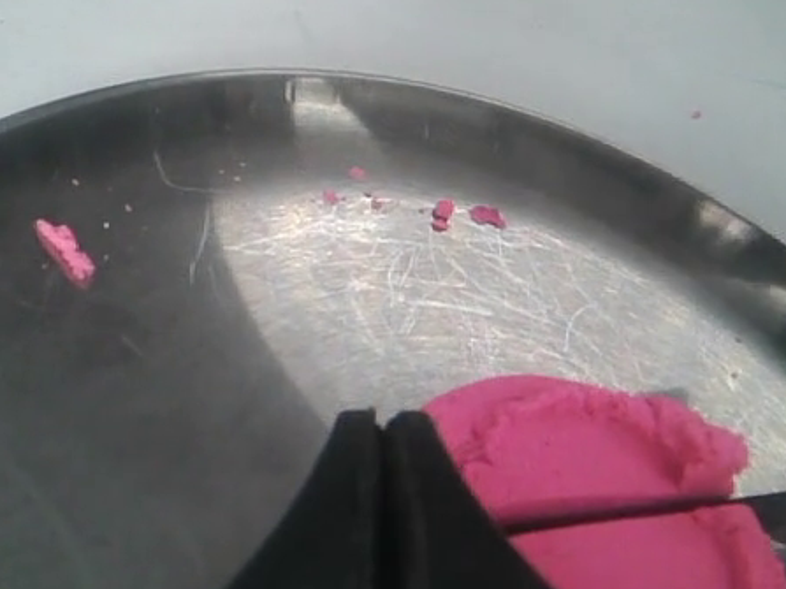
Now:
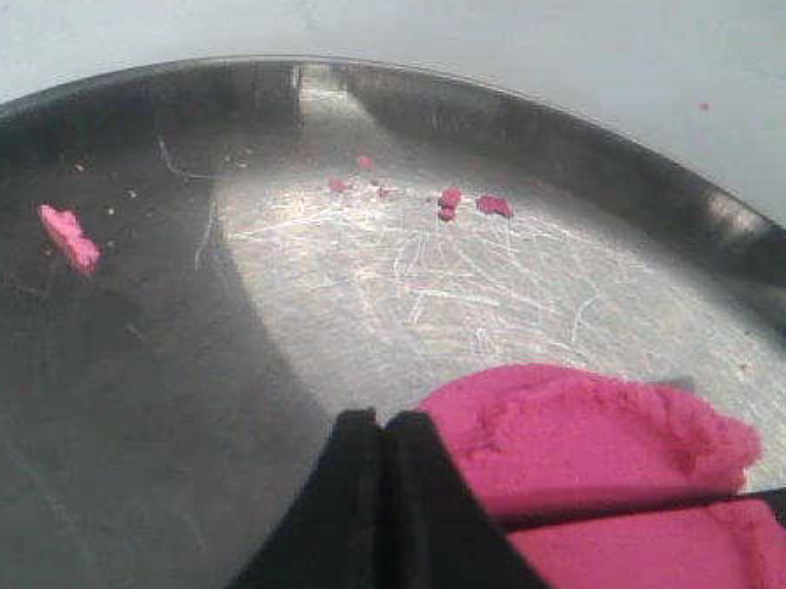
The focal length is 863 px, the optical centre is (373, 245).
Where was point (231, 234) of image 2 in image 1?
[226, 247]
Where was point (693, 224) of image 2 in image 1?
[684, 233]
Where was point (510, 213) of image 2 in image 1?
[503, 223]
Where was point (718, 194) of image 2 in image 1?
[708, 203]
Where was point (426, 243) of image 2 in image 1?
[419, 254]
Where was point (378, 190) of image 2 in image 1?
[372, 202]
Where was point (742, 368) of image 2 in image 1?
[733, 376]
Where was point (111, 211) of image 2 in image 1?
[106, 225]
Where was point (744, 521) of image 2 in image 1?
[728, 525]
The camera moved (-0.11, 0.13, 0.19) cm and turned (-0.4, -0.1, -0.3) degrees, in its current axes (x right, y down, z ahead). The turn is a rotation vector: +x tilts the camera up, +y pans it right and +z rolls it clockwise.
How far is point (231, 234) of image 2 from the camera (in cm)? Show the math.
Same point in image 1: (226, 247)
Lens distortion: small
Corrected for the turn = (226, 247) rotated by (0.4, 0.1, 0.3) degrees = (228, 240)
Parallax in y = 240 − 234 = 6 px, too small to triangulate
Depth ≈ 18.3 cm
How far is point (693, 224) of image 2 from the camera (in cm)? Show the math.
Same point in image 1: (684, 233)
Lens distortion: small
Corrected for the turn = (684, 233) rotated by (0.4, 0.1, 0.3) degrees = (686, 229)
Parallax in x = 686 − 693 = -7 px, too small to triangulate
Depth ≈ 23.1 cm
